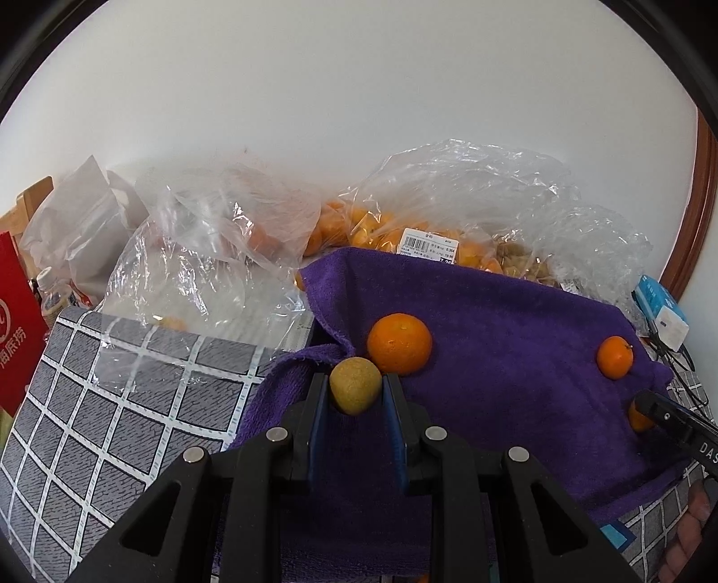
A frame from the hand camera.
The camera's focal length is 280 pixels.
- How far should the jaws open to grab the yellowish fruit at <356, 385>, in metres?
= 0.023
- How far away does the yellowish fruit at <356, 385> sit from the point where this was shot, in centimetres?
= 11.1
